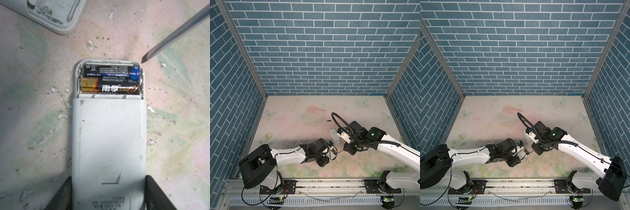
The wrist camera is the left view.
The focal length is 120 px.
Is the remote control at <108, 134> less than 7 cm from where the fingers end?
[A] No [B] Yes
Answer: B
